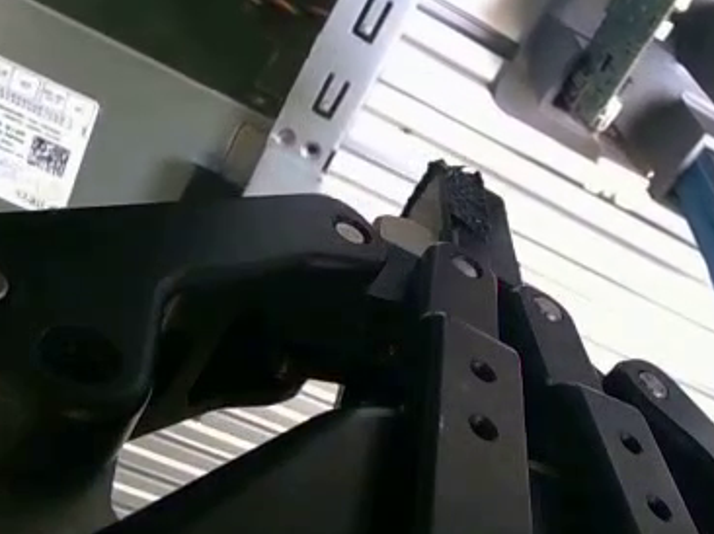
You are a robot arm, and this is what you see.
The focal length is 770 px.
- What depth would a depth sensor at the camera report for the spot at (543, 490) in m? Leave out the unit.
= 0.09
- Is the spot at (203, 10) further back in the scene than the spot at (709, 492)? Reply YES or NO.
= YES
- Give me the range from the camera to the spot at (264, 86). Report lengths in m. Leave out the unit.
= 0.22
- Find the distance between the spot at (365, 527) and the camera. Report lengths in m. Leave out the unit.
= 0.07
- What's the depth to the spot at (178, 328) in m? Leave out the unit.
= 0.09
